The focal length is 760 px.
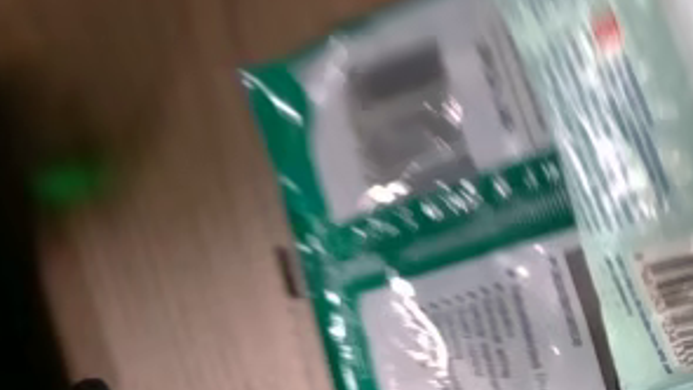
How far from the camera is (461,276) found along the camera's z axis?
192 millimetres

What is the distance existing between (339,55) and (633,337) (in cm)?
10.8

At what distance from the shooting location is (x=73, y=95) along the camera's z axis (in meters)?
0.288

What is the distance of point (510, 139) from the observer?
0.182 metres

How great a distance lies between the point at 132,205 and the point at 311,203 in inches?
3.28

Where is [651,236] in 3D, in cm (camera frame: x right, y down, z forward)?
(6.2, 0.8, 14.8)

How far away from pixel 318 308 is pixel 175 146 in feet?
0.259

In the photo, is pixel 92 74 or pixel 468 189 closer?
pixel 468 189

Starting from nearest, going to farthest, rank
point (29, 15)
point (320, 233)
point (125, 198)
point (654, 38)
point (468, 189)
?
1. point (654, 38)
2. point (468, 189)
3. point (320, 233)
4. point (125, 198)
5. point (29, 15)

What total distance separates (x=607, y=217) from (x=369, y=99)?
0.250 feet

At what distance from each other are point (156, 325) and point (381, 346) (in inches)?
3.88

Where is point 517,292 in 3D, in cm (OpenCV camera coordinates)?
(4.2, 2.4, 18.3)

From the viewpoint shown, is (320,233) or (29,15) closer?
(320,233)

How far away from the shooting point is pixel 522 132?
0.591ft

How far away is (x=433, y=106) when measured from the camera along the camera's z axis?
193 millimetres

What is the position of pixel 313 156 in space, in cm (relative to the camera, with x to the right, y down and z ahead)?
(-0.8, -1.1, 21.8)

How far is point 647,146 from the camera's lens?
14.4 centimetres

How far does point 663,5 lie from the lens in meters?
0.134

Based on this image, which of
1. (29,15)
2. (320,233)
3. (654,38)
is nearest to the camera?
(654,38)

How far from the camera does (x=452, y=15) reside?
0.626ft

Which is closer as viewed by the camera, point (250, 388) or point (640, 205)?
point (640, 205)

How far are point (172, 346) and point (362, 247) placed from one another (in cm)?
9.4

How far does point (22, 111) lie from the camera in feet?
0.997
